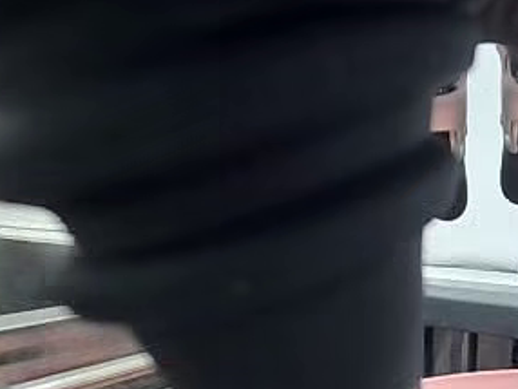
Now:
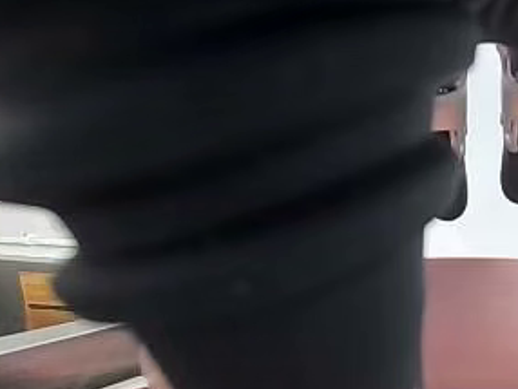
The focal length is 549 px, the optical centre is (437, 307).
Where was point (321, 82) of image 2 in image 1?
on the gripper
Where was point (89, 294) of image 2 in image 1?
on the gripper
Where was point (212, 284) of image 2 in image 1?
on the gripper
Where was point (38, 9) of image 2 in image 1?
on the gripper
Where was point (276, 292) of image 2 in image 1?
on the gripper
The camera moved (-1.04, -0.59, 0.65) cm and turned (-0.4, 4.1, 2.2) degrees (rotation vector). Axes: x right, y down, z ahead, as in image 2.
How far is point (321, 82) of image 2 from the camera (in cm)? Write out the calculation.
Same point in image 1: it moves with the camera, so can't triangulate
Depth by eye ≈ 4.4 cm
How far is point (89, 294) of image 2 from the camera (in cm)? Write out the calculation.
Same point in image 1: it moves with the camera, so can't triangulate
Depth by eye ≈ 4.8 cm
